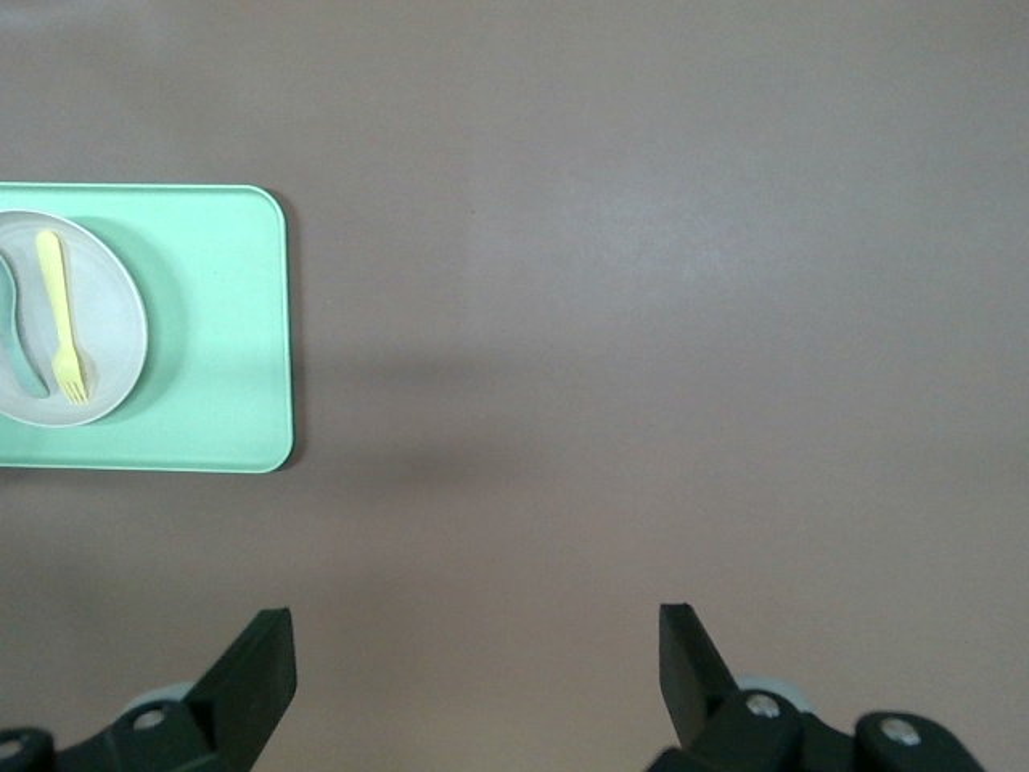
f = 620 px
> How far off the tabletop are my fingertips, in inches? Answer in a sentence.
The tips are 16.5 inches up.
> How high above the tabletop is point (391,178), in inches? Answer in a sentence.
It's 0.0 inches up.
